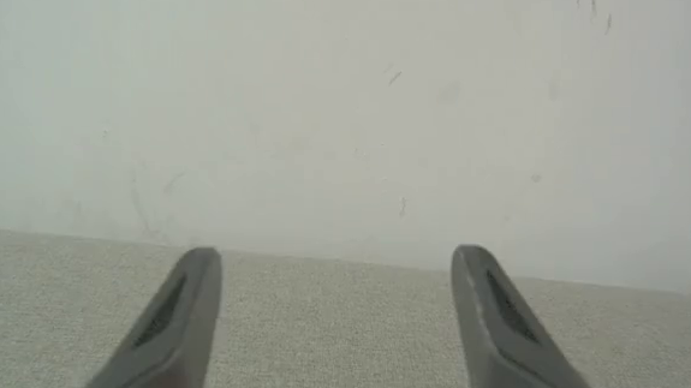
Input: Which sits further from the lens, the spot at (70, 269) or the spot at (164, 145)?
Output: spot at (164, 145)
Input: Guess how far the spot at (686, 93) is from the lens. Answer in inches. Number only.
Output: 21.6
Input: Which one is less deep in the scene, the spot at (303, 360) or the spot at (146, 28)?
Output: spot at (303, 360)
Input: the camera and the spot at (601, 296) more than 8 inches apart?
Output: yes
Input: How far is the spot at (686, 93) to the spot at (164, 145)? Answer in inches. Number only.
Output: 19.7
Input: What's the range from the camera to the spot at (299, 102)? Answer in inches. Number only.
Output: 21.9
Input: Kindly provide the distance between the spot at (70, 269) and the spot at (299, 102). Answer in inches. Number only.
Output: 9.9
